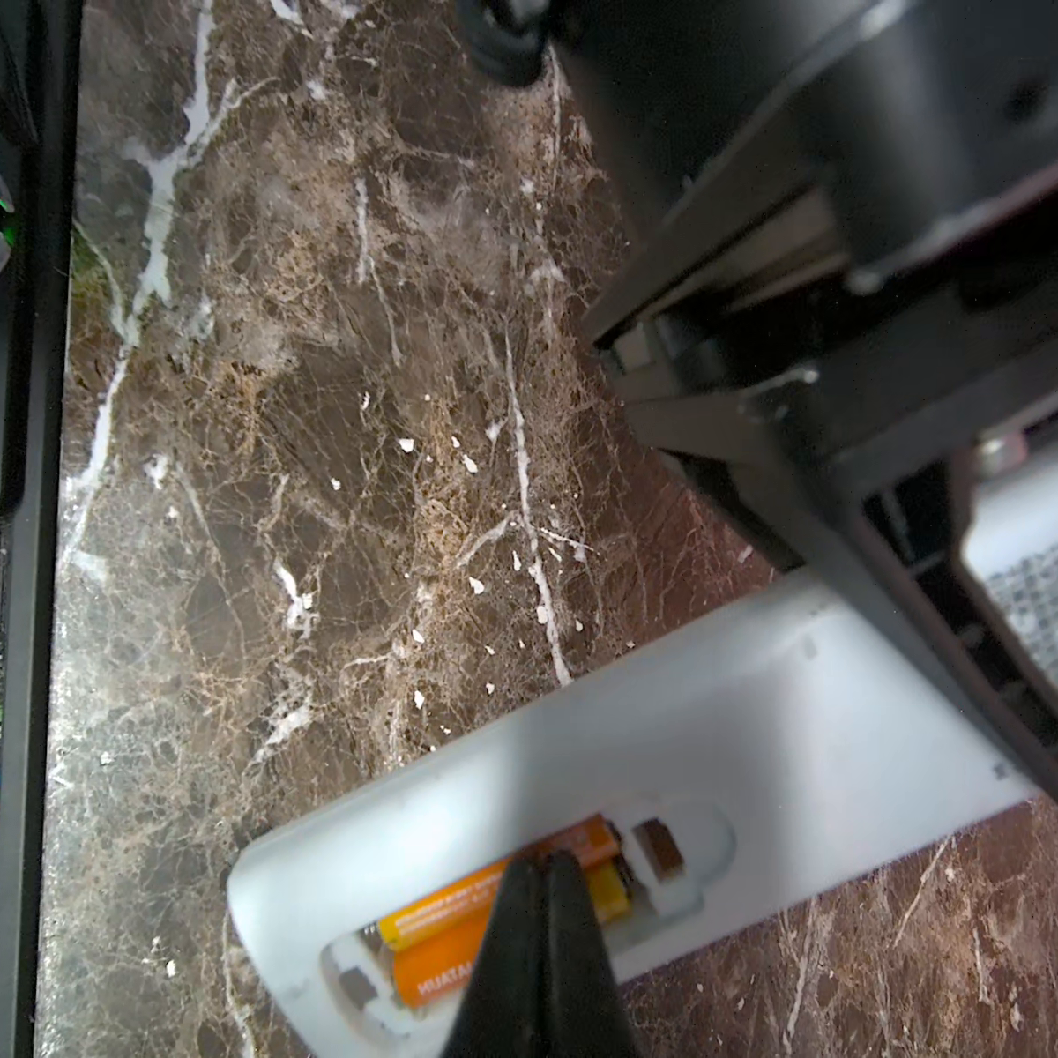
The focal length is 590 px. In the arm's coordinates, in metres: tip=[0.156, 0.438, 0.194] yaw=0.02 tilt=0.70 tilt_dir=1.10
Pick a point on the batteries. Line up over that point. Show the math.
Batteries: at (433, 972)
Going straight down, the gripper lands at: (375, 728)
Offset right in the picture ~ -0.012 m, after correcting for the viewing angle (in raw pixels, the point is right of the landing spot)
Offset up in the picture ~ -0.015 m
Picture right, in the arm's axes = (cos(yaw), sin(yaw)) = (cos(0.02), sin(0.02)) = (1.000, 0.020)
Picture up, in the arm's axes = (-sin(yaw), cos(yaw)) = (-0.020, 1.000)
Move = offset right * picture right + offset up * picture up = -0.012 * (1.000, 0.020) + (-0.015) * (-0.020, 1.000) = (-0.012, -0.015) m
New position = tip + move = (0.156, 0.438) + (-0.012, -0.015) = (0.144, 0.423) m
Length of the move = sqrt((-0.012)**2 + (-0.015)**2) = 0.019 m
Lined up before moving (within 0.02 m)? 0.019 < 0.02, so yes
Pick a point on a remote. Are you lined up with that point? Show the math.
Remote: at (750, 715)
Going straight down, the gripper lands at: (375, 728)
Offset right in the picture ~ 0.030 m
Offset up in the picture ~ 0.025 m
Picture right, in the arm's axes = (cos(yaw), sin(yaw)) = (cos(0.02), sin(0.02)) = (1.000, 0.020)
Picture up, in the arm's axes = (-sin(yaw), cos(yaw)) = (-0.020, 1.000)
Move = offset right * picture right + offset up * picture up = 0.030 * (1.000, 0.020) + 0.025 * (-0.020, 1.000) = (0.029, 0.026) m
New position = tip + move = (0.156, 0.438) + (0.029, 0.026) = (0.185, 0.464) m
Length of the move = sqrt(0.029**2 + 0.026**2) = 0.039 m
Lined up (within 0.02 m)? 0.039 >= 0.02, so no
